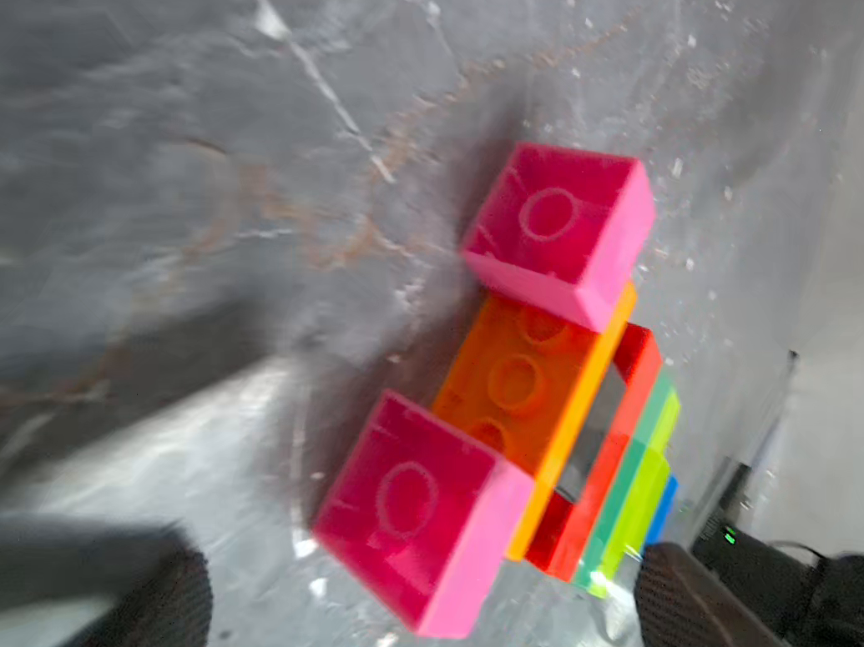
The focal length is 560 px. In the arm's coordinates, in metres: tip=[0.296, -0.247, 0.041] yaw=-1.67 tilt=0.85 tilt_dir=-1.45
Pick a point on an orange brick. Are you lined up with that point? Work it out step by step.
Orange brick: at (517, 393)
Where the gripper would land if lowered straight down: (406, 574)
Offset right in the image ≈ 0.039 m
Offset up in the image ≈ 0.016 m
Image right, in the arm's axes = (cos(yaw), sin(yaw)) = (cos(-1.67), sin(-1.67)) = (-0.099, -0.995)
Image up, in the arm's axes = (-sin(yaw), cos(yaw)) = (0.995, -0.099)
Move = offset right × image right + offset up × image up = 0.039 × (-0.099, -0.995) + 0.016 × (0.995, -0.099) = (0.012, -0.040) m
Target = tip + move = (0.296, -0.247) + (0.012, -0.040) = (0.308, -0.287) m
Length of the move = √(0.012² + (-0.040)²) = 0.042 m
Lined up (within 0.02 m)? 0.042 ≥ 0.02, so no
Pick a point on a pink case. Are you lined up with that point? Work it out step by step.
Pink case: at (562, 223)
Where the gripper would land if lowered straight down: (406, 574)
Offset right in the image ≈ 0.049 m
Offset up in the image ≈ 0.050 m
Image right, in the arm's axes = (cos(yaw), sin(yaw)) = (cos(-1.67), sin(-1.67)) = (-0.099, -0.995)
Image up, in the arm's axes = (-sin(yaw), cos(yaw)) = (0.995, -0.099)
Move = offset right × image right + offset up × image up = 0.049 × (-0.099, -0.995) + 0.050 × (0.995, -0.099) = (0.045, -0.054) m
Target = tip + move = (0.296, -0.247) + (0.045, -0.054) = (0.341, -0.301) m
Length of the move = √(0.045² + (-0.054)²) = 0.070 m
Lined up (within 0.02 m)? 0.070 ≥ 0.02, so no
